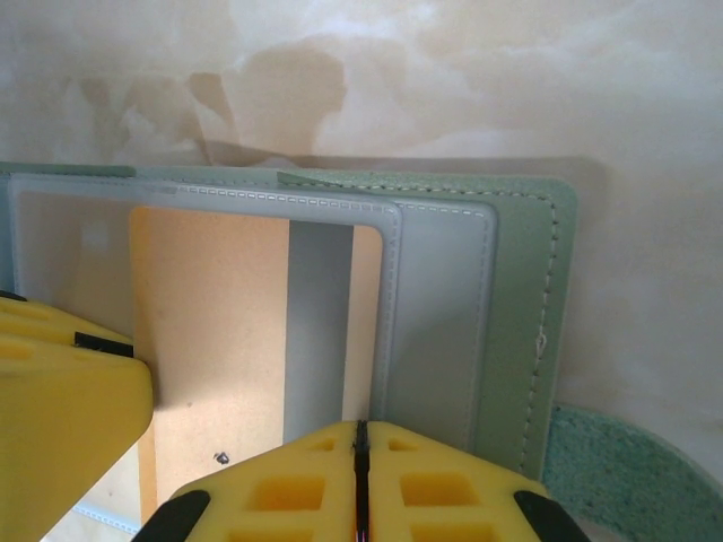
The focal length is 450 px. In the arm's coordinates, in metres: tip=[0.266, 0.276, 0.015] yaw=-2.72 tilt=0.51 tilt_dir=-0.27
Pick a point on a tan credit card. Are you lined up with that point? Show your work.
Tan credit card: at (242, 296)
Spot straight below the gripper: (374, 432)
Error right in the image: about -0.028 m
Error up in the image: about 0.030 m
Image right, in the arm's axes = (cos(yaw), sin(yaw)) = (cos(-2.72), sin(-2.72)) = (-0.912, -0.409)
Image up, in the arm's axes = (-sin(yaw), cos(yaw)) = (0.409, -0.912)
Move = error right * image right + error up * image up = -0.028 * (-0.912, -0.409) + 0.030 * (0.409, -0.912) = (0.038, -0.016) m
Goal = tip + move = (0.266, 0.276) + (0.038, -0.016) = (0.304, 0.260) m
Length of the move = sqrt(0.038^2 + (-0.016)^2) = 0.041 m
Lined up (within 0.02 m)? 0.041 >= 0.02, so no
